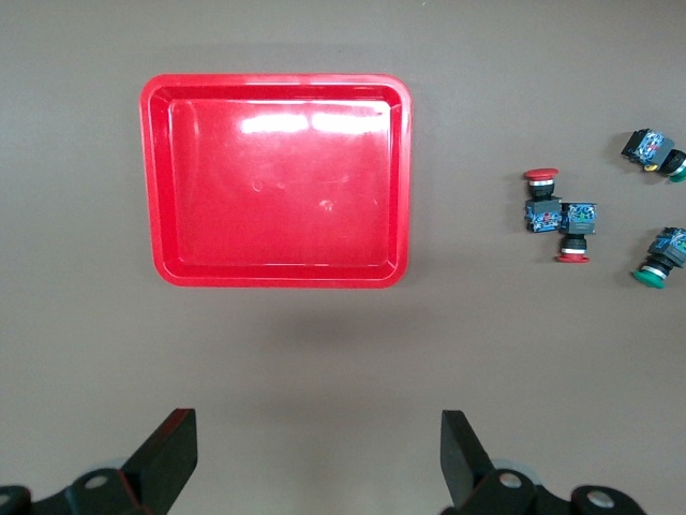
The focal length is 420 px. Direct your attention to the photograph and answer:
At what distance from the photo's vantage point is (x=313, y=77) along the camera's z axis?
49.2 cm

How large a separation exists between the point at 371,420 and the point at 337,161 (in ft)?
1.23

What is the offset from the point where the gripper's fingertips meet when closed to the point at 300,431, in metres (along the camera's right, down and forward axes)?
(-0.058, 0.191, 0.456)

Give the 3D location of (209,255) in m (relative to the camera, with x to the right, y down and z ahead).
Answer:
(-0.186, -0.009, 0.566)

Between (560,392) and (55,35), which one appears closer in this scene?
(55,35)

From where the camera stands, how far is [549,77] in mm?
516

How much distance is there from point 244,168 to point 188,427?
0.44 m

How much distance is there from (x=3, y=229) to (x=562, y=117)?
75.8 centimetres

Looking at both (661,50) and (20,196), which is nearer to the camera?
(661,50)

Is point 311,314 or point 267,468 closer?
point 311,314

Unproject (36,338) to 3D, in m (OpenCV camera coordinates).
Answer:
(-0.447, 0.110, 0.594)

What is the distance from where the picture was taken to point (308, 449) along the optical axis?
0.63 meters

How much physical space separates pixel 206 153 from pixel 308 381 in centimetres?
34.4

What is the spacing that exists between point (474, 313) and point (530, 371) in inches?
4.84

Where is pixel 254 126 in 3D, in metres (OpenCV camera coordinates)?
(-0.117, -0.174, 0.530)

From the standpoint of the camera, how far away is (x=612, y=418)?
0.61m

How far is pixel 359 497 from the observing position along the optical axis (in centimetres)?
64.2

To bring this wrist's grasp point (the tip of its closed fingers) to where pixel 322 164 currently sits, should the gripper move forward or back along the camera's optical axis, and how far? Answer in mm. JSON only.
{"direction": "forward", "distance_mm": 375}

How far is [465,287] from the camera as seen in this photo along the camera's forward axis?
1.876 feet

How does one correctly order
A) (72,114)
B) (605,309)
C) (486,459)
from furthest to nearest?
(605,309) > (72,114) > (486,459)

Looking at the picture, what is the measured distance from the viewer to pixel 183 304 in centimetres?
58.1

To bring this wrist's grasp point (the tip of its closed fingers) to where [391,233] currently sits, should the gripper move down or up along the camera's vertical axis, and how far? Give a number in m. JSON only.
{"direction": "up", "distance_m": 0.100}

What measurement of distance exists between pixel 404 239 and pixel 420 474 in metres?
0.37

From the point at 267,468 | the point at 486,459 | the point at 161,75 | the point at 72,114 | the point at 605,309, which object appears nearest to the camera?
the point at 486,459

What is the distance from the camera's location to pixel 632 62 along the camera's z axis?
0.51m

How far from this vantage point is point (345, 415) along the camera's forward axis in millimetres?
614

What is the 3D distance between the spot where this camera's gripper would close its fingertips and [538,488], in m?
0.09
